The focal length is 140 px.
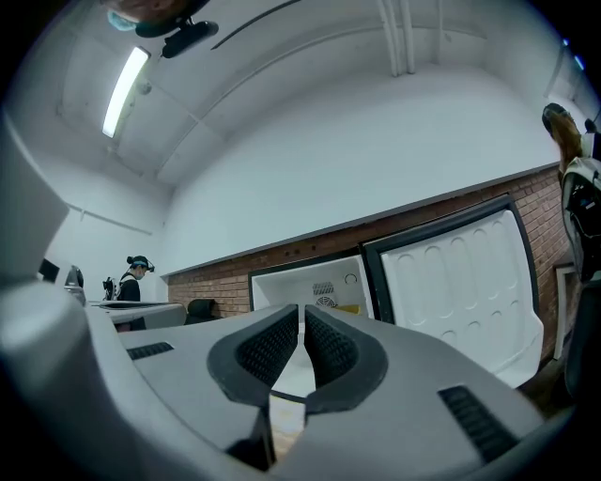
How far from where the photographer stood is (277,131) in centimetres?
117.2

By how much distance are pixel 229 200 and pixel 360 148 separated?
44.34 inches

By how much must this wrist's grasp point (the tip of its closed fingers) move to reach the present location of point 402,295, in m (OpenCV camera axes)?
(0.214, 0.068, 0.138)

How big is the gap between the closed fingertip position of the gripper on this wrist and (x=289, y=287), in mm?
580

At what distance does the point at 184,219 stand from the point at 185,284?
2.837 ft

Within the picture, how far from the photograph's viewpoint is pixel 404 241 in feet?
0.853

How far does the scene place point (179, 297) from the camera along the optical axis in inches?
59.40

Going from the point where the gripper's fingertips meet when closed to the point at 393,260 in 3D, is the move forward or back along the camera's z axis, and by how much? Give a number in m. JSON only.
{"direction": "forward", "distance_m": 0.161}

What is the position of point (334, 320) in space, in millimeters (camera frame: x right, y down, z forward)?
(20, 52, 79)

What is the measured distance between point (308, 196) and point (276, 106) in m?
1.469

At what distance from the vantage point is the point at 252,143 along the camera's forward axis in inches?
51.33

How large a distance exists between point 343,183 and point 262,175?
0.667 m

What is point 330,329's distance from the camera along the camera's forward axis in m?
0.074

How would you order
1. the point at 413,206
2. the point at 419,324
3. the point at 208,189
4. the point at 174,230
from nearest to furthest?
the point at 419,324
the point at 413,206
the point at 208,189
the point at 174,230

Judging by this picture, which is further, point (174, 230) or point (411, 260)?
point (174, 230)

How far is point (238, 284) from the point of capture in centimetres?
108.4

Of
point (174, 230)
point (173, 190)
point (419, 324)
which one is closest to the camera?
point (419, 324)

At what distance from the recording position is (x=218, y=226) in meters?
1.166

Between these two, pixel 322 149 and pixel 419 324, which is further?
pixel 322 149

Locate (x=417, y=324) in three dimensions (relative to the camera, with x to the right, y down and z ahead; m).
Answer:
(0.237, 0.181, 0.214)

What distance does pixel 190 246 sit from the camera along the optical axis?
134.6 centimetres

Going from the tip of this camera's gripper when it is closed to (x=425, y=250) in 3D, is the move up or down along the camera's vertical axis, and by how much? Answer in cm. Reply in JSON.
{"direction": "up", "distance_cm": 2.5}

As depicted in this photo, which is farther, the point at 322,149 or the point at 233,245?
the point at 233,245

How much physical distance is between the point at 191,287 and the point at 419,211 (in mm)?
2274

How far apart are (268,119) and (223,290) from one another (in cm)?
186.5

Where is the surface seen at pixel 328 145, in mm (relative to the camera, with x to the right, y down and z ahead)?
(184, -638, 878)

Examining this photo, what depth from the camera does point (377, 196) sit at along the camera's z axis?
2.196 ft
